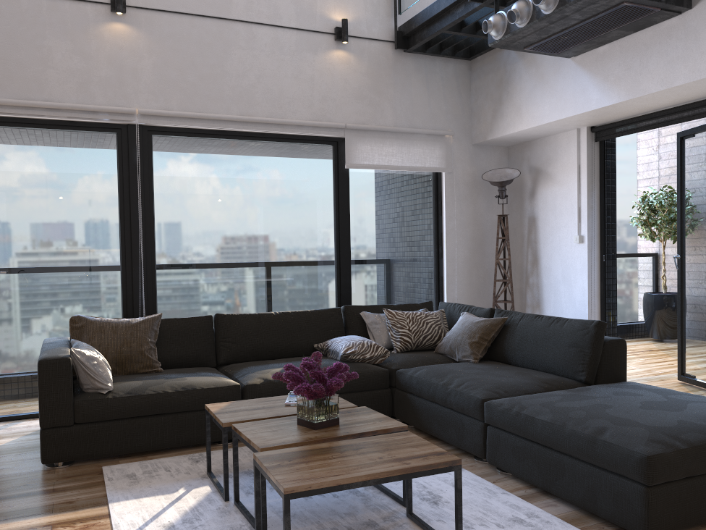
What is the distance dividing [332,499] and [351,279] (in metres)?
2.76

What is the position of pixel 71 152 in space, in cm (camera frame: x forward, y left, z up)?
(453, 197, 79)

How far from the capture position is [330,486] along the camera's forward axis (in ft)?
6.75

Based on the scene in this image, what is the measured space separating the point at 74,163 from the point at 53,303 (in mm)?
990

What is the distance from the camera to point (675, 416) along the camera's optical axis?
8.70ft

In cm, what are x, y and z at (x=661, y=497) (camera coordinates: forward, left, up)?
(231, -112, -84)

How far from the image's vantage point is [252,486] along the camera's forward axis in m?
2.98

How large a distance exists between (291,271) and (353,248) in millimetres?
581

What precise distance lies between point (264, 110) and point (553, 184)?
246 cm

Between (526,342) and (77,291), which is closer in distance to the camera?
(526,342)

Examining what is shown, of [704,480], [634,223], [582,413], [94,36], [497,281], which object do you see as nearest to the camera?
[704,480]

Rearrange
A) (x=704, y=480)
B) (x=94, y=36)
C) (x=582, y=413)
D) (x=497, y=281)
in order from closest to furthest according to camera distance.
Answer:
(x=704, y=480)
(x=582, y=413)
(x=94, y=36)
(x=497, y=281)

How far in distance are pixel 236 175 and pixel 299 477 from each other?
3309 mm

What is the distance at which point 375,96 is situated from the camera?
17.7 ft

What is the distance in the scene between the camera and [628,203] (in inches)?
1601

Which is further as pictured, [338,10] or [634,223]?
[634,223]

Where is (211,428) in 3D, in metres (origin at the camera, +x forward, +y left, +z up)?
(3.63, 0.80, -0.93)

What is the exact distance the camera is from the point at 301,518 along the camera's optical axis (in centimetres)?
261

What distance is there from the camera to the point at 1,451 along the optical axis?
12.0 ft

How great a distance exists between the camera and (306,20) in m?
5.14

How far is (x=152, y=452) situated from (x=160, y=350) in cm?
79

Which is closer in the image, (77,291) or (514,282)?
(77,291)

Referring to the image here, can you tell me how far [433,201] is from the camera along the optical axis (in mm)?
5721
